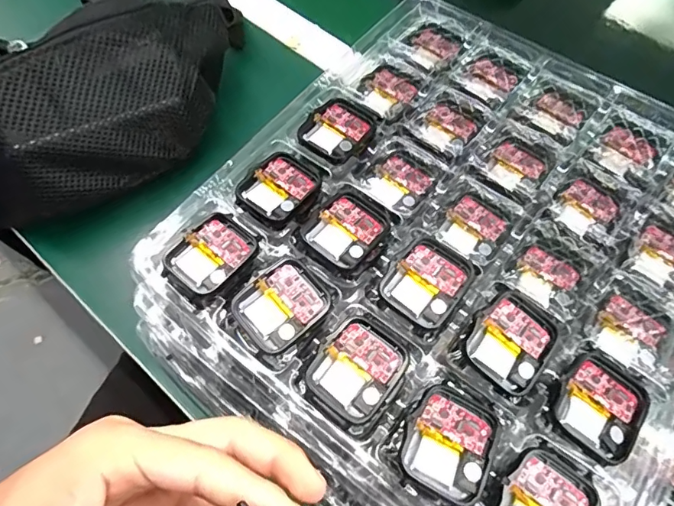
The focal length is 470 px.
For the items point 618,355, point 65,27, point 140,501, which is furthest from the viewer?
point 65,27

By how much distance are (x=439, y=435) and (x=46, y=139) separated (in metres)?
0.316

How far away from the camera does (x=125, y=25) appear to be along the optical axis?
349 millimetres

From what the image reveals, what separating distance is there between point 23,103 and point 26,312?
3.081 feet

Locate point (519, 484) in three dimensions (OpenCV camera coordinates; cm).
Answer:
(7.8, 9.9, 20.1)

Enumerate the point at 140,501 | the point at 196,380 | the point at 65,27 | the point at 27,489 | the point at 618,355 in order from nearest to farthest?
the point at 27,489, the point at 140,501, the point at 618,355, the point at 196,380, the point at 65,27

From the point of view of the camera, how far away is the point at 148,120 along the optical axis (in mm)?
356

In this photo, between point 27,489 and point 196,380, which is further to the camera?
point 196,380

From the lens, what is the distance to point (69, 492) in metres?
0.169

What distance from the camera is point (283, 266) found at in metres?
0.239

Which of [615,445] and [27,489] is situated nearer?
[27,489]

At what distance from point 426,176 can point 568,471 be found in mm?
171

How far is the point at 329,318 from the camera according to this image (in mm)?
235

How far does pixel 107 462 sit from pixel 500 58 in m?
0.328

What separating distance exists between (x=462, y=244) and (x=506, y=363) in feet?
0.240

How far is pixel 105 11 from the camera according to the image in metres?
0.344

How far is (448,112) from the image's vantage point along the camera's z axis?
0.309 m

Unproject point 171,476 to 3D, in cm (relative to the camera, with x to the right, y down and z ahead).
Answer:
(-6.2, 8.4, 17.6)

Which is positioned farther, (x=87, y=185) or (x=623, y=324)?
(x=87, y=185)

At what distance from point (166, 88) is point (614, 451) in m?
0.366

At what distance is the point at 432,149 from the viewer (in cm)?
29.7

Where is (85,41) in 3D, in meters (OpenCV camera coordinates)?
(-0.180, -0.151, 0.335)

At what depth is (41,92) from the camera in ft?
1.060
